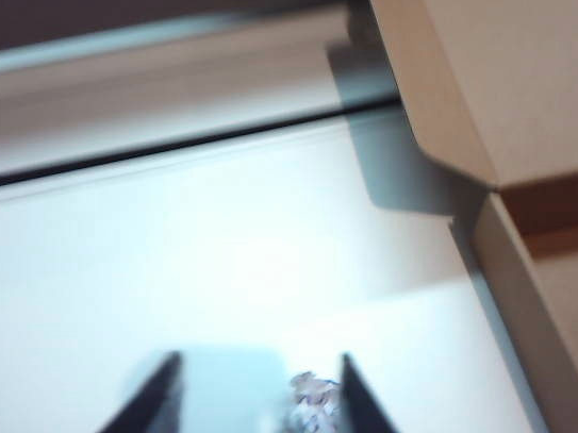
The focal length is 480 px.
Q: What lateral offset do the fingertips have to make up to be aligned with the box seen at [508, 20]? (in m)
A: Just about 0.142 meters to the right.
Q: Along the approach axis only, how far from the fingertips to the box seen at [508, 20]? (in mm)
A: 275 millimeters.
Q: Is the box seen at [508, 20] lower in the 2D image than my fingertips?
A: No.
